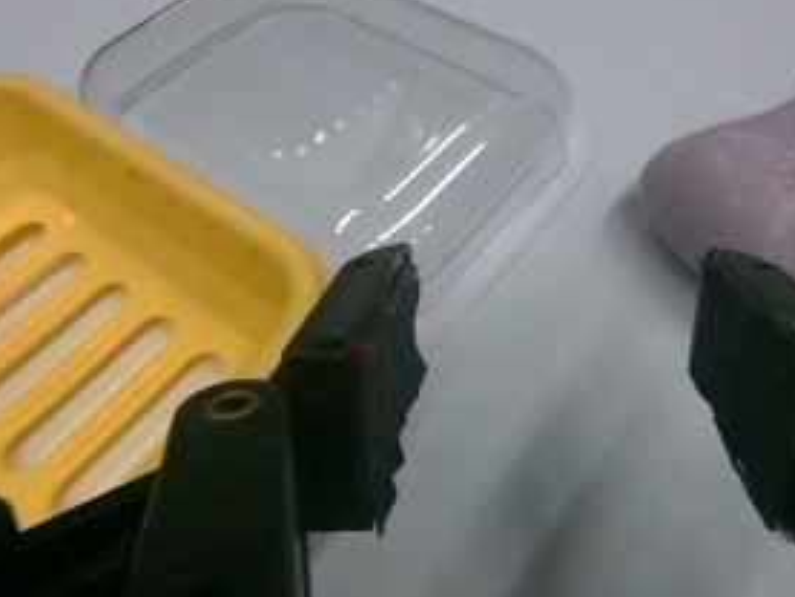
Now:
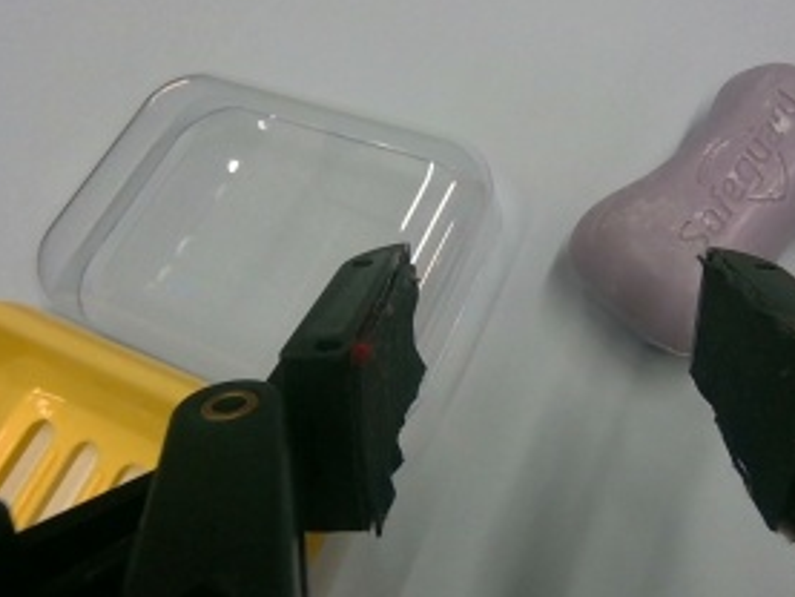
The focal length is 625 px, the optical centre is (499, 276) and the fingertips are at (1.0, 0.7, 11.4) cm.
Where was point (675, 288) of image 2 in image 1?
[756, 217]
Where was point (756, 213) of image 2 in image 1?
out of view
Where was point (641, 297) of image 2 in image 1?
[715, 223]
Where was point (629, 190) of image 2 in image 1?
[723, 124]
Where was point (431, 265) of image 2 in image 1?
[484, 176]
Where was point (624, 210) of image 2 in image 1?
[713, 137]
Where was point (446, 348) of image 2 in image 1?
[479, 262]
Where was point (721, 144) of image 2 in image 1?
out of view
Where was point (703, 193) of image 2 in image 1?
out of view
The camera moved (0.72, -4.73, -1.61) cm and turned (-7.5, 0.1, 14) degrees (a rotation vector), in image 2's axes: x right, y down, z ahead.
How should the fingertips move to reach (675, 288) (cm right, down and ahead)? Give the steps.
Same point in image 1: (756, 217)
Lens distortion: small
Corrected for the turn = (756, 217) rotated by (7.5, -0.1, -14) degrees = (729, 71)
Disparity in y = 71 − 288 = -217 px
Pixels from centre = 71 − 276 = -205 px
Depth = (focal length × move down − pixels from centre × move ahead) ÷ disparity = (625 × (-4.73) − (-205) × (-1.61)) ÷ (-217) = (-2956.25 − 330.05) ÷ (-217) = -3286.3 ÷ (-217) = 15.1 cm
Right of the camera = (x − centre x) × depth ÷ focal length = (675 − 499) × 15.1 ÷ 625 = 4.3 cm
Down from the camera = (y − centre y) × depth ÷ focal length = (288 − 276) × 15.1 ÷ 625 = 0.3 cm
From the fingertips = (right, down, depth) − fingertips = (4.3, 0.3, 15.1) − (1.0, 0.7, 11.4) = (3.3, -0.4, 3.7) cm
If I closed now, would that point be between the fingertips? no
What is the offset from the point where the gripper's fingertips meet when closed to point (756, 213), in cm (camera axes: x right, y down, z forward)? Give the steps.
Same point in image 1: out of view, so can't triangulate
Depth by eye ≈ 15.5 cm
Right of the camera = (x − centre x) × depth ÷ focal length = (756 − 499) × 15.5 ÷ 625 = 6.4 cm
Down from the camera = (y − centre y) × depth ÷ focal length = (213 − 276) × 15.5 ÷ 625 = -1.6 cm
From the fingertips = (right, down, depth) − fingertips = (6.4, -1.6, 15.5) − (1.0, 0.7, 11.4) = (5.4, -2.3, 4.1) cm
If I closed now, would that point be between the fingertips? no
